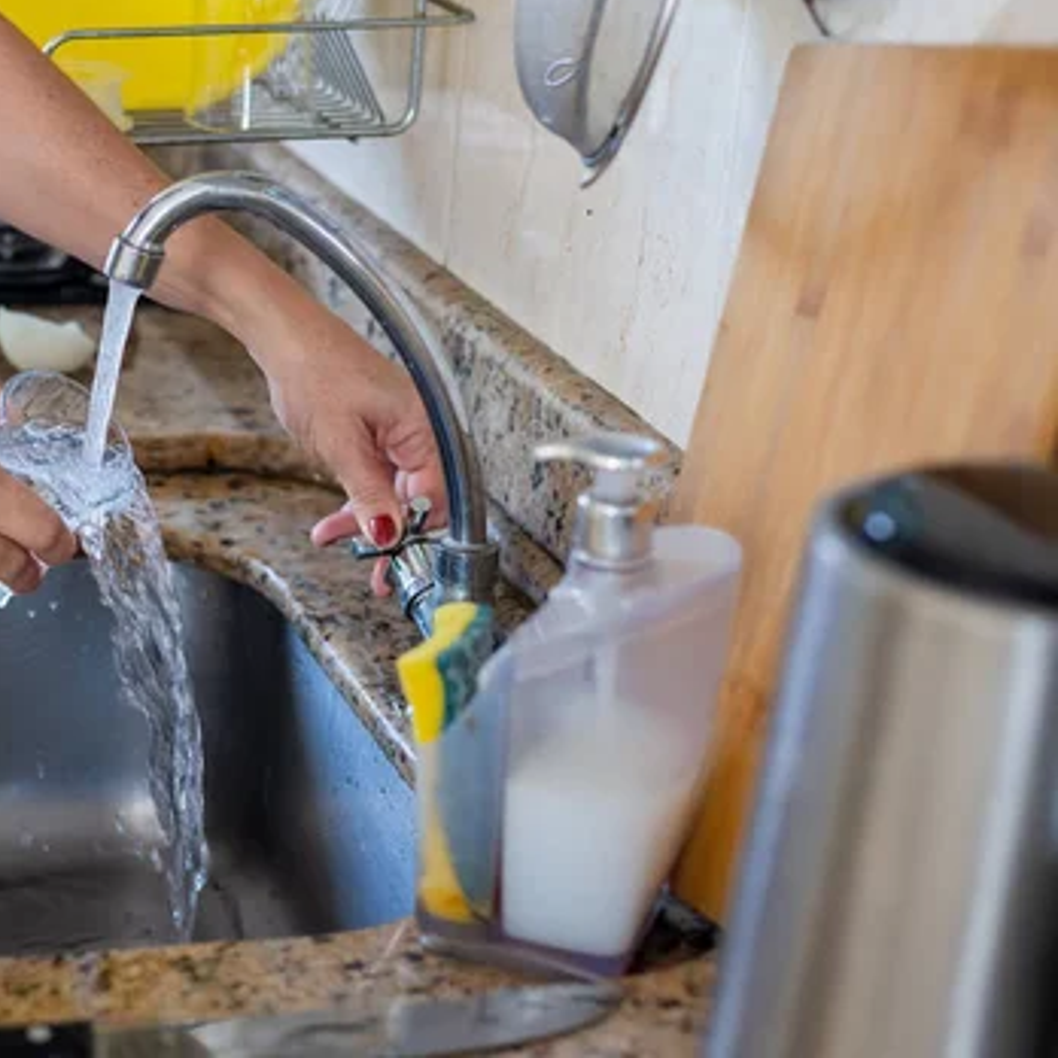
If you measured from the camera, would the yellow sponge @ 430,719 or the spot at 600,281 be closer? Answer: yellow sponge @ 430,719
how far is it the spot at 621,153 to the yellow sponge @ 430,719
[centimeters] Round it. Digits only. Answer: 42
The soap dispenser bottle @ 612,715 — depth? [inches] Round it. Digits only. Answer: 50
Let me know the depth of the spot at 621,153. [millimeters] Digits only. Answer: 1614
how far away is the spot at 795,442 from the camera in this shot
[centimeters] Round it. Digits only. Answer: 134
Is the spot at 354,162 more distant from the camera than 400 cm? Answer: no
